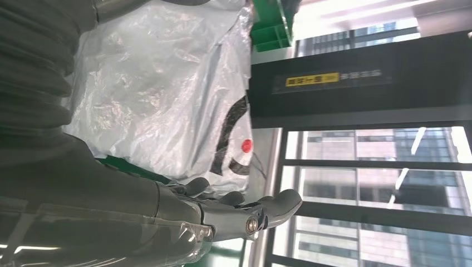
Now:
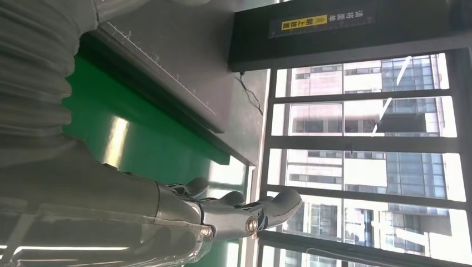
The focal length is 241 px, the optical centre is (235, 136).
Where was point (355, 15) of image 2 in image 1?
[371, 74]
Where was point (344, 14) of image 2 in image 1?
[359, 72]
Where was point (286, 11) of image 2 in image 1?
[291, 68]
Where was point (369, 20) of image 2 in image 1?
[388, 80]
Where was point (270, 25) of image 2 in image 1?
[273, 81]
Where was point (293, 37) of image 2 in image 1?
[299, 95]
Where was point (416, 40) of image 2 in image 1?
[448, 104]
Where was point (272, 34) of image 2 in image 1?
[275, 90]
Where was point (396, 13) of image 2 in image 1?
[419, 73]
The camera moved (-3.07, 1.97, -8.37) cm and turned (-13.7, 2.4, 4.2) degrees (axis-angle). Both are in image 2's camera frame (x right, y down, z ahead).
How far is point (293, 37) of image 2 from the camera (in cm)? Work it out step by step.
Match in image 1: (299, 95)
Lens distortion: small
Corrected for the turn = (299, 95) rotated by (13.7, -2.4, -4.2) degrees = (287, 28)
Shift in y = 28 - 37 = -9 px, too small to triangulate
Depth by eye ≈ 49.7 cm
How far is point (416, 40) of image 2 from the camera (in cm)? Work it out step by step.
Match in image 1: (448, 104)
Lens distortion: small
Corrected for the turn = (448, 104) rotated by (13.7, -2.4, -4.2) degrees = (440, 28)
Shift in x = 440 - 416 = 24 px
Pixels from centre = 440 - 235 = 205 px
Depth = (focal length * move right - pixels from centre * move ahead) / shift = (241 * (-3.07) - 205 * (-8.37)) / 24 = (-739.87 - (-1715.85)) / 24 = 975.98 / 24 = 40.7 cm
